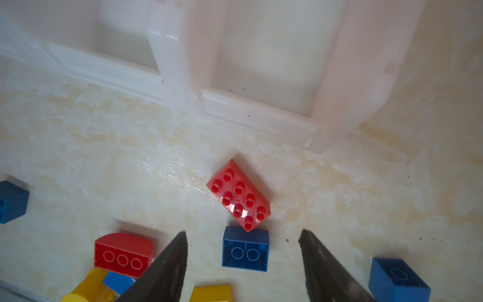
**Pushing a blind up over this picture from the bottom, which disappears first: the square blue lego seen at 245,247 or the red lego seen at 230,185?**
The square blue lego

**If this image were a map with north pointing up, which of the square blue lego seen at 245,247 or the red lego seen at 230,185 would lie further north?**
The red lego

